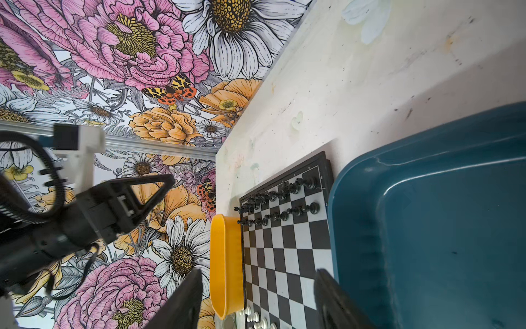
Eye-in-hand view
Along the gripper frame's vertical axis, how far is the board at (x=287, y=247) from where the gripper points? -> It's 15.9 cm down.
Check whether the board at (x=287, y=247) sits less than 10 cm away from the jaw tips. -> no
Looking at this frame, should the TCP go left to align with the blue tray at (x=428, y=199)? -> no
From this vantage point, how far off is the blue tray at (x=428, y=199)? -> Its depth is about 16.5 cm.
